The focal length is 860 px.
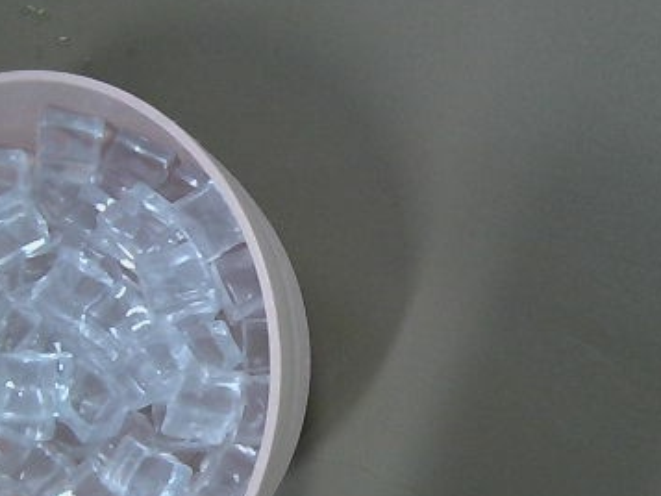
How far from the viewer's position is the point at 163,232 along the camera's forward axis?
324mm

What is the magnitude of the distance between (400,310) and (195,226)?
92mm

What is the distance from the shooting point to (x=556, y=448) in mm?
319

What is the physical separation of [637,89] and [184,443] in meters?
0.21

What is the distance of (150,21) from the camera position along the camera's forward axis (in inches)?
16.04

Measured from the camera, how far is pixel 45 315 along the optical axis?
0.34m

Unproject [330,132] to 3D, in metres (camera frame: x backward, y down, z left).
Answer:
(-0.368, -0.048, 0.000)

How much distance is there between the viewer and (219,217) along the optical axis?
0.30 metres

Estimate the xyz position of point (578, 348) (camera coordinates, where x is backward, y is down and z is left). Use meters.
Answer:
(-0.319, 0.038, -0.095)

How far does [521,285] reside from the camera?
33.0 cm

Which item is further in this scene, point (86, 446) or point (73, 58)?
point (73, 58)

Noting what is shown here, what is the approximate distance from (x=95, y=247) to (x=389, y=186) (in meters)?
0.12

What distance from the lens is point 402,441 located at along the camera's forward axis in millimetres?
343

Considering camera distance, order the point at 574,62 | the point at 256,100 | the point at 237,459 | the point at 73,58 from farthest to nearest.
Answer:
1. the point at 73,58
2. the point at 256,100
3. the point at 574,62
4. the point at 237,459

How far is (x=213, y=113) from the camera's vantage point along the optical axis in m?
0.39

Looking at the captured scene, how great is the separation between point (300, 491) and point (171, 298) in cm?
10.2

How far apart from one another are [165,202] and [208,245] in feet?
0.10

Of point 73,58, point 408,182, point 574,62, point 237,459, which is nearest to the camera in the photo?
point 237,459

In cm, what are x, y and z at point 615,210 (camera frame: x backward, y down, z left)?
(-31.9, -1.5, -10.8)

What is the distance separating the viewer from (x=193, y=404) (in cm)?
31.4

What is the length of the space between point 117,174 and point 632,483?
227 millimetres

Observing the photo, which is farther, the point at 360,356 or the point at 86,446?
the point at 360,356
